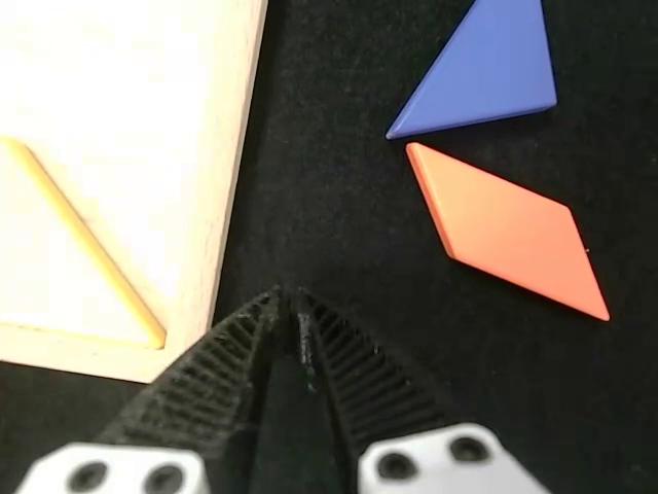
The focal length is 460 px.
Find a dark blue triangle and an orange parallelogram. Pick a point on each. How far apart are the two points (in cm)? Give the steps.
Dark blue triangle: at (487, 71), depth ≈ 13.1 cm
Orange parallelogram: at (509, 232), depth ≈ 13.4 cm
Offset in the image plane ≈ 4.6 cm
Depth offset = 13.4 − 13.1 = 0.3 cm
Distance = √(offset in the image plane² + depth offset²) = √(4.6² + 0.3²) = 4.6 cm
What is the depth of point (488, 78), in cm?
13.1
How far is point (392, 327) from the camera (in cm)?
14.2
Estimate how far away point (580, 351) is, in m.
0.145
